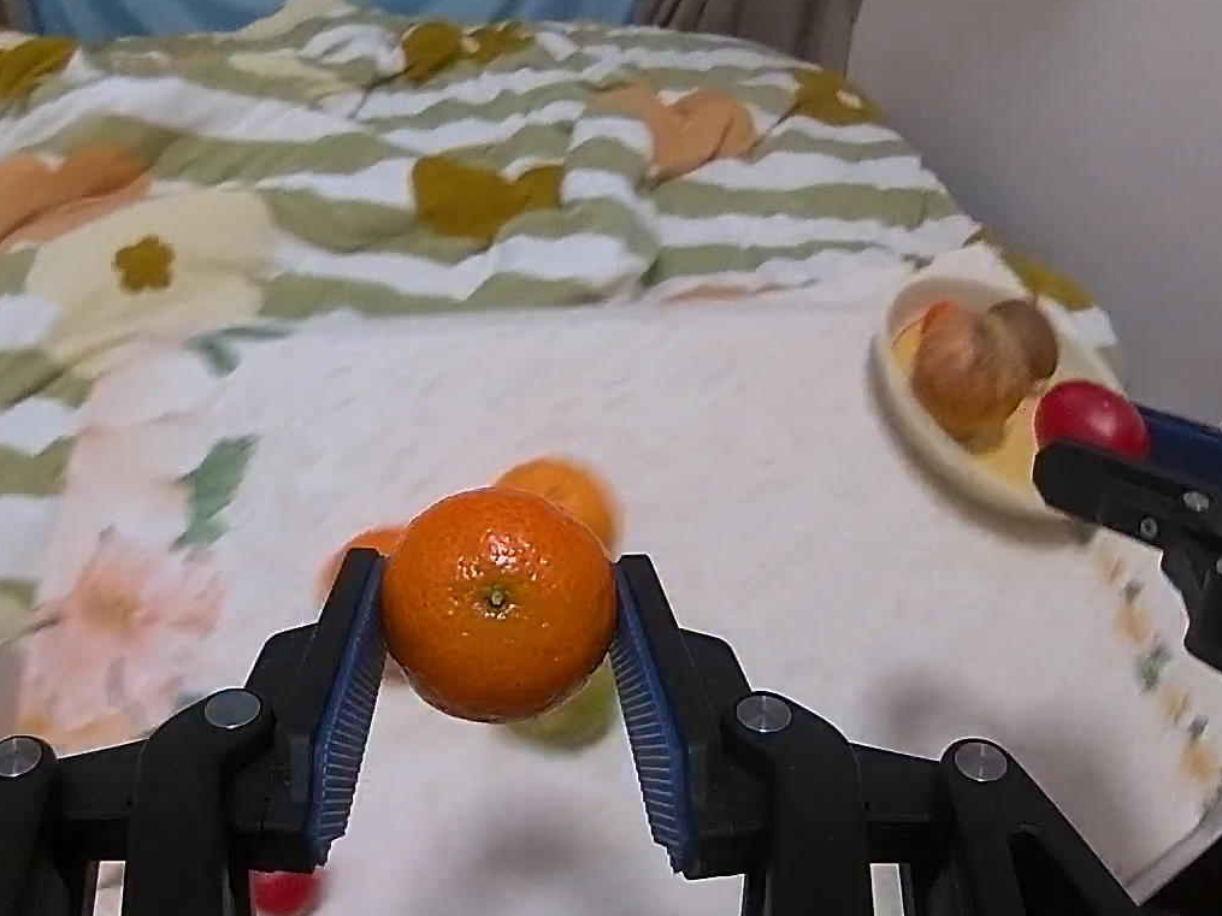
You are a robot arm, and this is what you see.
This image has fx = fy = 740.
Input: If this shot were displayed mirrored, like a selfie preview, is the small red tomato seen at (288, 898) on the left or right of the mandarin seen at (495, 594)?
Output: right
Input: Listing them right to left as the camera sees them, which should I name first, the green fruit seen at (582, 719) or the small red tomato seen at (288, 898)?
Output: the green fruit
